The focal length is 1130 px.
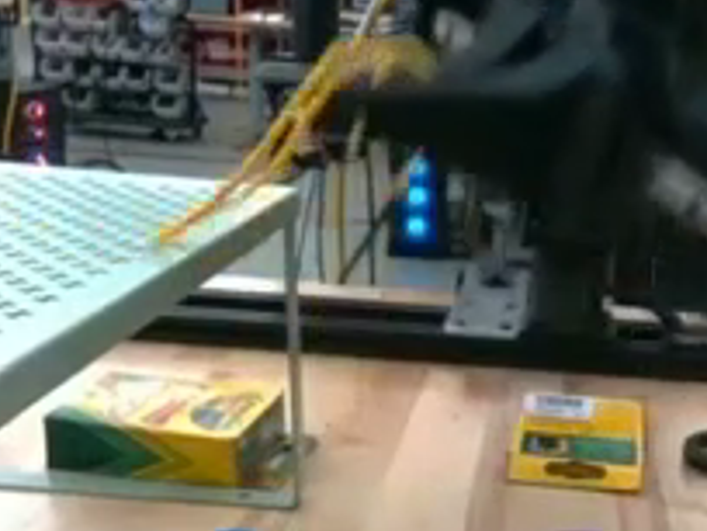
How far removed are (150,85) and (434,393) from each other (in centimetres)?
390.3

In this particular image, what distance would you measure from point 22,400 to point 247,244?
0.581 feet

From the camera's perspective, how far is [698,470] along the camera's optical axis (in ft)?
1.958

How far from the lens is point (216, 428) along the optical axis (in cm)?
58.8

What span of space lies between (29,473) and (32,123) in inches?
161.82

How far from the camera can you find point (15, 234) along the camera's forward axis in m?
0.410

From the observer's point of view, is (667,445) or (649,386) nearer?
(667,445)

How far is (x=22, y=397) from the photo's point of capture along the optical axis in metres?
0.282

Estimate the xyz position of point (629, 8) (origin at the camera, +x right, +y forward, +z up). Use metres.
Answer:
(0.093, 0.380, 0.087)

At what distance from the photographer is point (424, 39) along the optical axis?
1.457ft

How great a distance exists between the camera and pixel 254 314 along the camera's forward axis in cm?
82.7

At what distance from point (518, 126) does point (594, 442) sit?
1.013 ft

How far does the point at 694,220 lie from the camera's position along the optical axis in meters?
0.338

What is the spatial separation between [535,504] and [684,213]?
0.840 ft

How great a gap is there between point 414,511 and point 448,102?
26.3 centimetres

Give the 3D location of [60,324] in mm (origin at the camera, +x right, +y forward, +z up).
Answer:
(-72, 308, -16)

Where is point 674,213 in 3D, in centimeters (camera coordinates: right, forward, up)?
(10.0, 34.5, 1.7)

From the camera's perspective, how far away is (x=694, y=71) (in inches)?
14.34

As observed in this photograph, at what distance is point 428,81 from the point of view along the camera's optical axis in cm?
35.6
